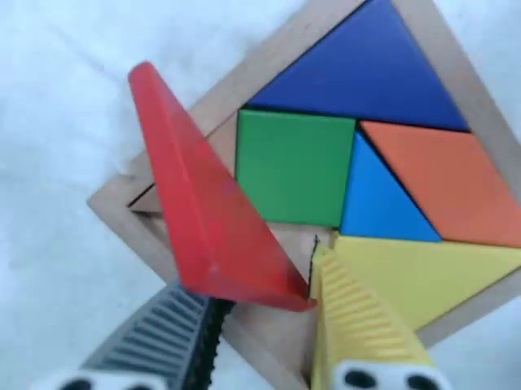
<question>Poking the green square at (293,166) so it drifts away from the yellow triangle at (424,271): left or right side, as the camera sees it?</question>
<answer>Right</answer>
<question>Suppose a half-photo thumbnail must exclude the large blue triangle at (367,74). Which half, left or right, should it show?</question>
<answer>Left</answer>
